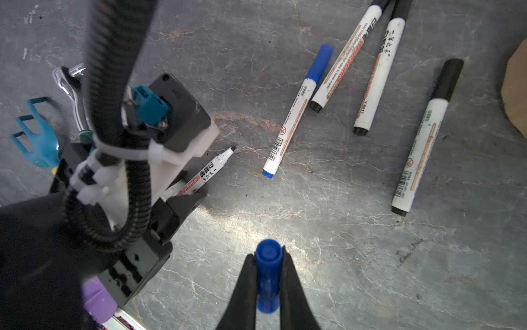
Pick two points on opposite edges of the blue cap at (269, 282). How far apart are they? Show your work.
True size ≈ 3.6 cm
Edge pixels: (268, 239), (271, 313)
Apparent size = sqrt((271 - 268)^2 + (313 - 239)^2) = 74 px
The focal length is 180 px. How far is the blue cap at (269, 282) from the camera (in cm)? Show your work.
Depth = focal length * true size / apparent size = 180 * 3.6 / 74 = 8.8 cm
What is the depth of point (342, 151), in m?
0.191
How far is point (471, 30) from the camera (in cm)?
16.7
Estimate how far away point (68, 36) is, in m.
0.268
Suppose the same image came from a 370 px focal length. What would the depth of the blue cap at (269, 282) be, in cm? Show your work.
Depth = focal length * true size / apparent size = 370 * 3.6 / 74 = 18.0 cm
